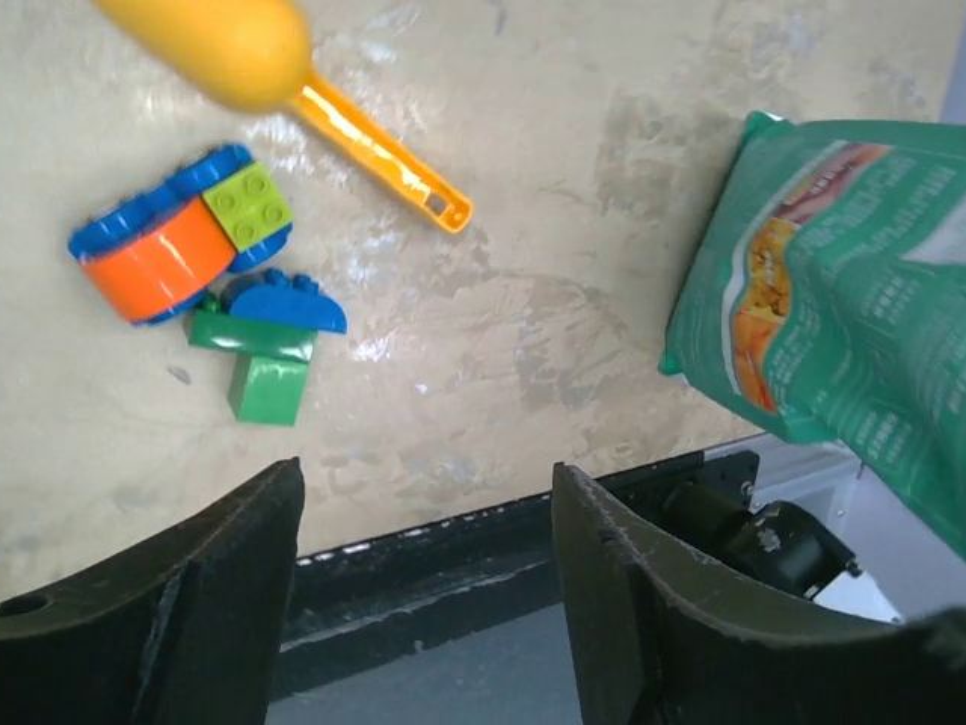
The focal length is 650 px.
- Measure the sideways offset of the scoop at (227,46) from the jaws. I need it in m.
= left: 0.09
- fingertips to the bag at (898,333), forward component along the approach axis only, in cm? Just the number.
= 14
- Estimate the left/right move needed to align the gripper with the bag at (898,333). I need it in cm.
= right: 22
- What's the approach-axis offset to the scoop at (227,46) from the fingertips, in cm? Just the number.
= 21
